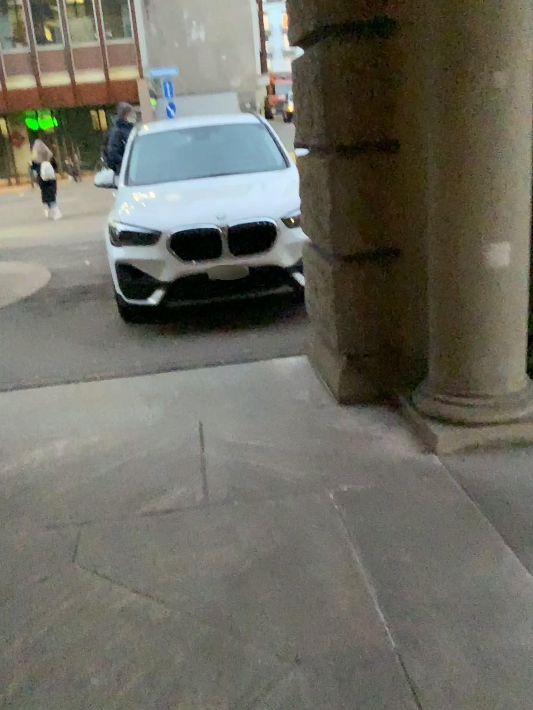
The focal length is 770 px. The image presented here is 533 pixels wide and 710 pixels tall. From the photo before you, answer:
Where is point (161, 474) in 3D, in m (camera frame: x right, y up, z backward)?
(-0.46, -0.52, -3.33)

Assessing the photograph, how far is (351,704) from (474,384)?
71.2 inches

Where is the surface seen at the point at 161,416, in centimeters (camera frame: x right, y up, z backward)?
(-55, -32, -400)

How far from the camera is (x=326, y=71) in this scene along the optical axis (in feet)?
11.8

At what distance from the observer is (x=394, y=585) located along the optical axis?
240cm

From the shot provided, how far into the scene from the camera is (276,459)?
337 cm

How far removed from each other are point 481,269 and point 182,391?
1858mm

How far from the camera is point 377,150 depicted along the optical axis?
3668 mm

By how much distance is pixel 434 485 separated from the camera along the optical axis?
3028mm

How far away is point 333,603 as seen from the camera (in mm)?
2333

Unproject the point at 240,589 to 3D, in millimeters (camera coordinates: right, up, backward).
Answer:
(-84, -755, -2442)

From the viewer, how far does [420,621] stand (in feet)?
7.28

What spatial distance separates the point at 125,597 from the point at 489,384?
1.84 metres

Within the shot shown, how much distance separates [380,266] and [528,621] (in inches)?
81.5

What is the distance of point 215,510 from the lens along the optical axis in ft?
9.73

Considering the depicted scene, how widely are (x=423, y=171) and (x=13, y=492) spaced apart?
229cm

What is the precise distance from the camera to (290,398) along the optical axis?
4.08m

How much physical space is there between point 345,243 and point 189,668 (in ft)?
7.49
